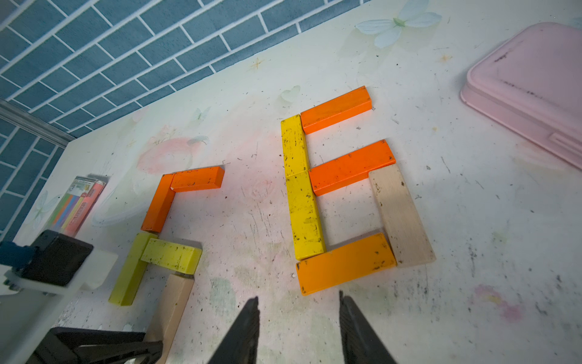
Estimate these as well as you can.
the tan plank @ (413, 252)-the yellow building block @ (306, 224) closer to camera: The tan plank
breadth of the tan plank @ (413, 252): 30mm
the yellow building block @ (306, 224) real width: 31mm
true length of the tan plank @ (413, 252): 88mm
